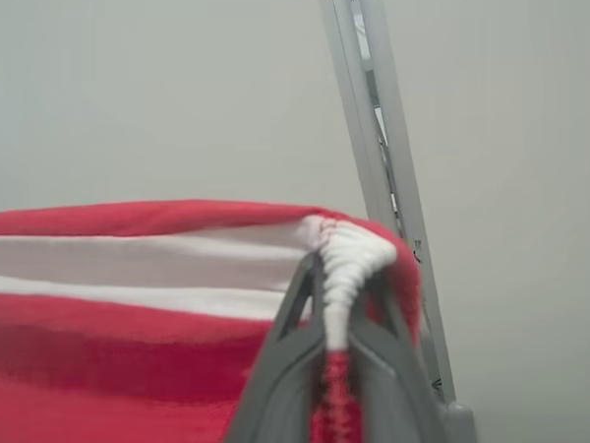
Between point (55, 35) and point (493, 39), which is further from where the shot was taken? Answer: point (55, 35)
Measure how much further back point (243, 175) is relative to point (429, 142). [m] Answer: 0.143
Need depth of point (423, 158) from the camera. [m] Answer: 0.645
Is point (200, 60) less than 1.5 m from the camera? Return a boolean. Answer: True
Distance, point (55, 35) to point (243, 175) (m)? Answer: 0.442
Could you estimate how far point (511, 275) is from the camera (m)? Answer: 0.622
